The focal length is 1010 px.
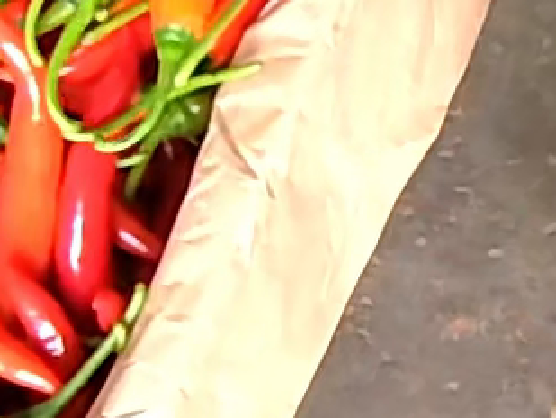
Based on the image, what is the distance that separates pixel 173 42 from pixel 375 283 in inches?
8.75

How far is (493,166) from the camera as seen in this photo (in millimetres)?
519

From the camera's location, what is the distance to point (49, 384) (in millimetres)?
295

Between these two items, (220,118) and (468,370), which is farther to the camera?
(468,370)

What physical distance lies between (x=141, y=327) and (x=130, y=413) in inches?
0.93

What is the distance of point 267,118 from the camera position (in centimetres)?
29.7

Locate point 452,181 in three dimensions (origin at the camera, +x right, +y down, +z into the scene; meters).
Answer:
(0.090, -0.014, 0.517)

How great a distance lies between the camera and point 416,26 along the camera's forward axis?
0.39 metres

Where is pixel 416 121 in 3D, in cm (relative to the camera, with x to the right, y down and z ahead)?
(5.7, -3.6, 41.3)

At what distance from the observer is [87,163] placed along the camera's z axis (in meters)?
0.32

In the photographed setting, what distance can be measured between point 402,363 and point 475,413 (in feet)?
0.14

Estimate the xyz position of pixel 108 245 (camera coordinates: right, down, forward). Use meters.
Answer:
(-0.054, 0.012, 0.325)

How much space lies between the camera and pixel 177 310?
274 millimetres

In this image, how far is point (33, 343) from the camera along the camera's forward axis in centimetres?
30.0

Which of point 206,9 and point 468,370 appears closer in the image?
point 206,9

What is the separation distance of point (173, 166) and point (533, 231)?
219 millimetres

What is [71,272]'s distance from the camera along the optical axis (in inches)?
12.56

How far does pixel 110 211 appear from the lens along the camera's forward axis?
1.070 ft

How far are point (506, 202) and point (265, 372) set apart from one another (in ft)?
0.71
